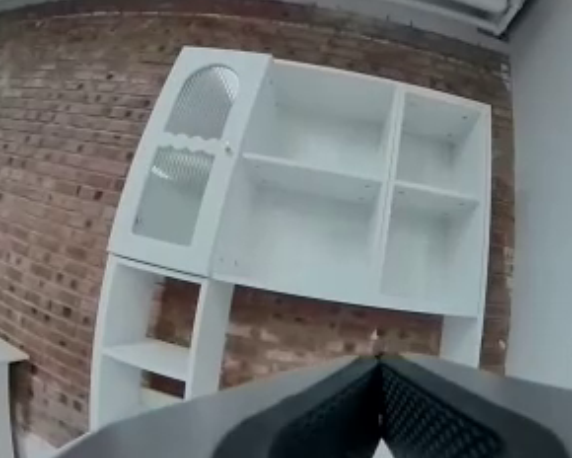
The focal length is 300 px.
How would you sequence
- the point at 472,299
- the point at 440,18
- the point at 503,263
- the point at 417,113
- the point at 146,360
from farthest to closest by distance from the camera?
1. the point at 440,18
2. the point at 503,263
3. the point at 417,113
4. the point at 146,360
5. the point at 472,299

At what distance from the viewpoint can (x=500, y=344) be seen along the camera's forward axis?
877 mm

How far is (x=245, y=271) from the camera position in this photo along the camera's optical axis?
0.958 m

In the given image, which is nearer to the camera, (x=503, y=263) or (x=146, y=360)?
(x=146, y=360)

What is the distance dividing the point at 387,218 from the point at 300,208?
0.336 meters

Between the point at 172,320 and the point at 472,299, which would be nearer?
the point at 472,299

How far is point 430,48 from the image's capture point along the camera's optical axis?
108.5cm

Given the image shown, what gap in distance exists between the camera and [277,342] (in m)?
0.988

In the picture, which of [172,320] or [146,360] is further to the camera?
[172,320]

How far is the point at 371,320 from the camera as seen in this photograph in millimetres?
961

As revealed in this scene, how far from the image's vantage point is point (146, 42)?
4.146ft

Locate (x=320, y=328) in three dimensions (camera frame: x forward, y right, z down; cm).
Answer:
(97.7, 10.6, 33.4)

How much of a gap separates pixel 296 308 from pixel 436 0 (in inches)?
53.76

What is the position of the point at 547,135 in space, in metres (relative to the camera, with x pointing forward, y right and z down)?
(0.762, 0.921, -0.330)

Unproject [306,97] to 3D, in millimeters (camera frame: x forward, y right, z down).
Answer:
(930, 55, -432)

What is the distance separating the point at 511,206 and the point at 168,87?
128.0 centimetres

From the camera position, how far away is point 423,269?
890 mm

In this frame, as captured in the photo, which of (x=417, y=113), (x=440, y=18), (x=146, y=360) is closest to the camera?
(x=146, y=360)

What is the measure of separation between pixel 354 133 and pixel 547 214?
2.441ft

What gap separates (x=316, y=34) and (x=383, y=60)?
0.325 metres

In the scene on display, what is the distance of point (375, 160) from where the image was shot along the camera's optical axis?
3.023 feet

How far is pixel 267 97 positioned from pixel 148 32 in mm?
920

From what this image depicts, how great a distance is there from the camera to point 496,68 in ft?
3.386
